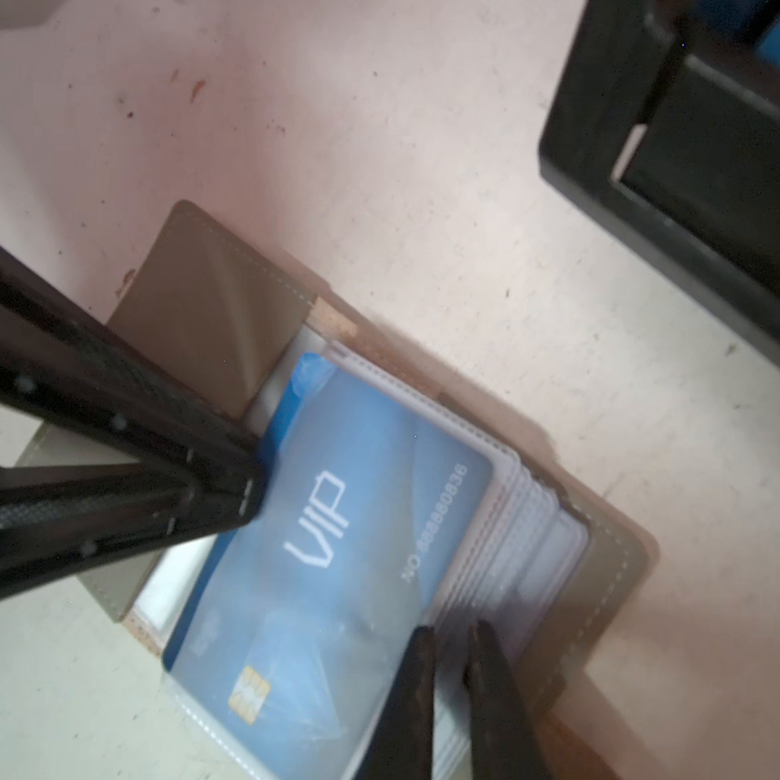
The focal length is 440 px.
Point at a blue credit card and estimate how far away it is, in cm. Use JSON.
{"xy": [316, 587], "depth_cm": 10.4}
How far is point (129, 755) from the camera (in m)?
0.131
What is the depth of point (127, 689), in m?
0.133
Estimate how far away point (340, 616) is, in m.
0.102
